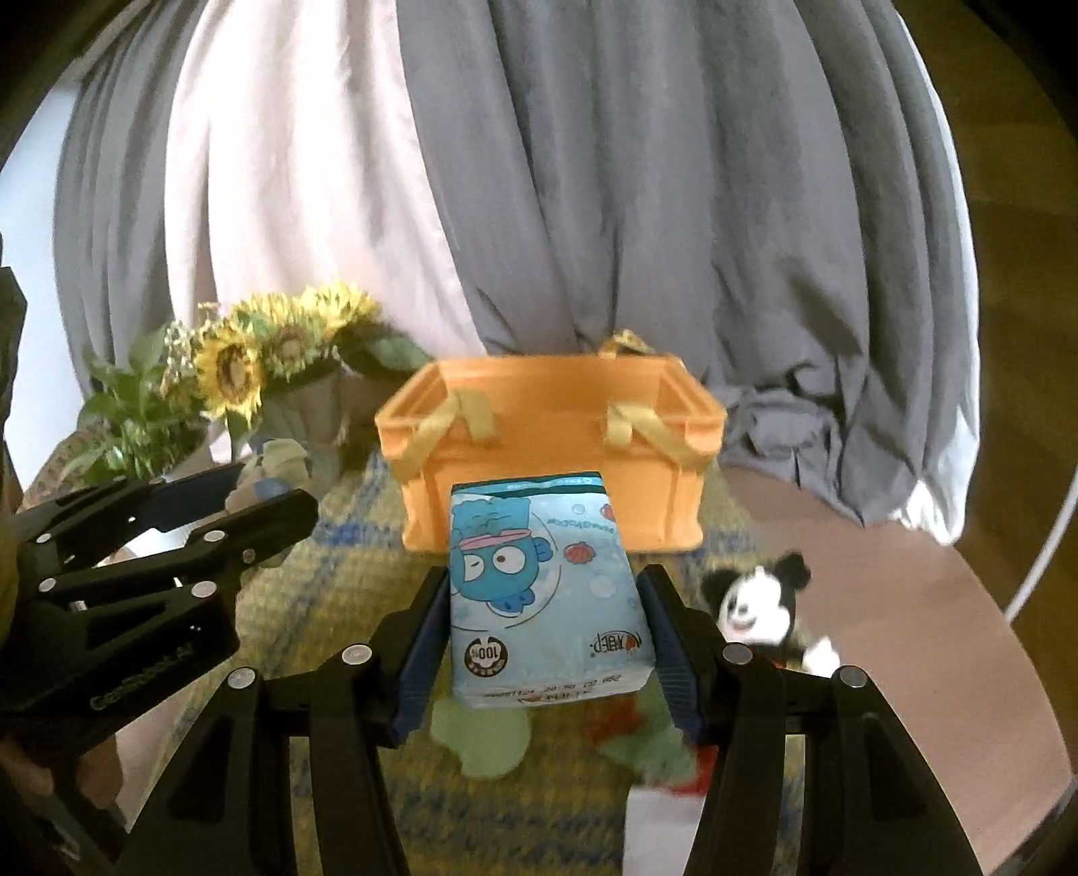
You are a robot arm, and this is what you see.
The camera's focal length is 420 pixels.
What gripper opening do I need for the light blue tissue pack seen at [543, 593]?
4.9cm
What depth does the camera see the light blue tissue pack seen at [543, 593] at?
10.4cm
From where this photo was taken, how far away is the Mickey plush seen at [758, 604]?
24.6cm
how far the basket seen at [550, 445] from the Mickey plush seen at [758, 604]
19.6cm
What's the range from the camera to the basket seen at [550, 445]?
32.3cm
